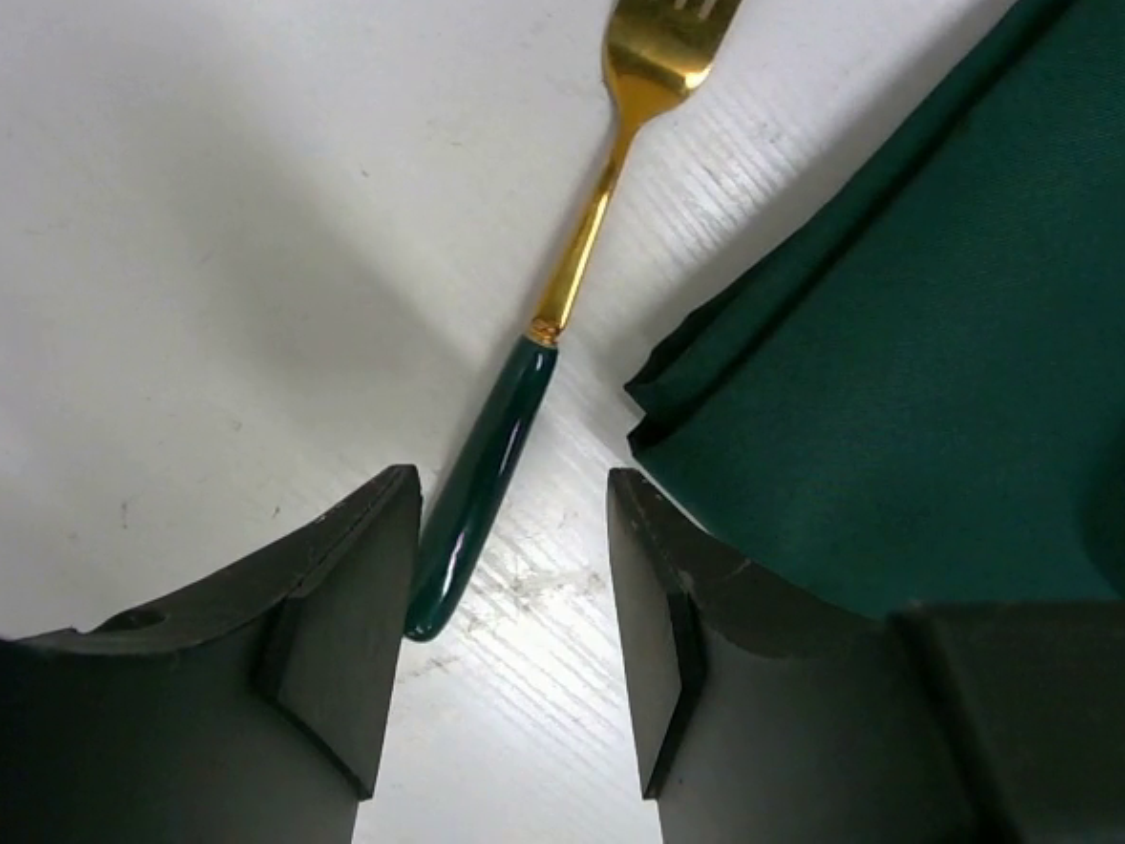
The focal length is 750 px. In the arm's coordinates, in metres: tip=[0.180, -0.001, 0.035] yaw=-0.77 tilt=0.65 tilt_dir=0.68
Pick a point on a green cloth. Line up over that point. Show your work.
Green cloth: at (931, 310)
Going straight down, the gripper lands at: (519, 443)
Error right in the picture ≈ 0.093 m
Error up in the picture ≈ 0.029 m
Picture right, in the arm's axes = (cos(yaw), sin(yaw)) = (cos(-0.77), sin(-0.77)) = (0.718, -0.696)
Picture up, in the arm's axes = (-sin(yaw), cos(yaw)) = (0.696, 0.718)
Move = error right × picture right + error up × picture up = 0.093 × (0.718, -0.696) + 0.029 × (0.696, 0.718) = (0.087, -0.044) m
Target = tip + move = (0.180, -0.001) + (0.087, -0.044) = (0.267, -0.045) m
Length of the move = √(0.087² + (-0.044)²) = 0.097 m
Already lined up (within 0.02 m)? 0.097 ≥ 0.02, so no
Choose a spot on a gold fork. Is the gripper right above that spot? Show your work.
Gold fork: at (577, 272)
Going straight down, the gripper lands at: (519, 443)
Error right in the picture ≈ 0.013 m
Error up in the picture ≈ 0.038 m
Picture right, in the arm's axes = (cos(yaw), sin(yaw)) = (cos(-0.77), sin(-0.77)) = (0.718, -0.696)
Picture up, in the arm's axes = (-sin(yaw), cos(yaw)) = (0.696, 0.718)
Move = error right × picture right + error up × picture up = 0.013 × (0.718, -0.696) + 0.038 × (0.696, 0.718) = (0.036, 0.018) m
Target = tip + move = (0.180, -0.001) + (0.036, 0.018) = (0.216, 0.017) m
Length of the move = √(0.036² + 0.018²) = 0.040 m
Lined up (within 0.02 m)? 0.040 ≥ 0.02, so no
